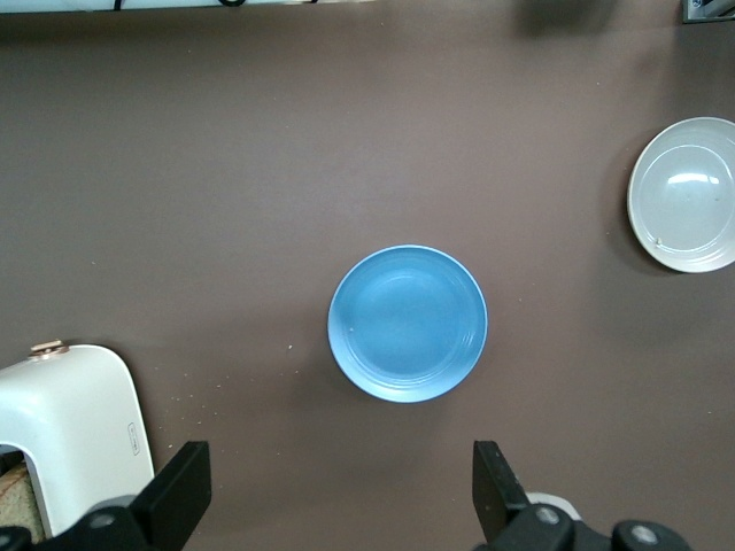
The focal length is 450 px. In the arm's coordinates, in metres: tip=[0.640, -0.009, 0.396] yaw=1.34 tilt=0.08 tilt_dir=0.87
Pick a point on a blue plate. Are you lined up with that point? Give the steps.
Blue plate: pixel (409, 323)
Spot straight below the gripper: (341, 293)
Offset right in the picture ≈ 0.084 m
Offset up in the picture ≈ -0.043 m
Picture right, in the arm's axes = (cos(yaw), sin(yaw)) = (cos(1.34), sin(1.34)) = (0.229, 0.973)
Picture up, in the arm's axes = (-sin(yaw), cos(yaw)) = (-0.973, 0.229)
Move = offset right · picture right + offset up · picture up = 0.084 · (0.229, 0.973) + (-0.043) · (-0.973, 0.229) = (0.061, 0.072) m
New position = tip + move = (0.640, -0.009) + (0.061, 0.072) = (0.701, 0.063) m
Length of the move = √(0.061² + 0.072²) = 0.094 m
Lined up (within 0.02 m)? 0.094 ≥ 0.02, so no
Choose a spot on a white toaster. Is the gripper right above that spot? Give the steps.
White toaster: pixel (75, 431)
Spot straight below the gripper: (341, 293)
Offset right in the picture ≈ -0.256 m
Offset up in the picture ≈ -0.104 m
Picture right, in the arm's axes = (cos(yaw), sin(yaw)) = (cos(1.34), sin(1.34)) = (0.229, 0.973)
Picture up, in the arm's axes = (-sin(yaw), cos(yaw)) = (-0.973, 0.229)
Move = offset right · picture right + offset up · picture up = -0.256 · (0.229, 0.973) + (-0.104) · (-0.973, 0.229) = (0.043, -0.273) m
New position = tip + move = (0.640, -0.009) + (0.043, -0.273) = (0.683, -0.282) m
Length of the move = √(0.043² + (-0.273)²) = 0.276 m
Lined up (within 0.02 m)? 0.276 ≥ 0.02, so no
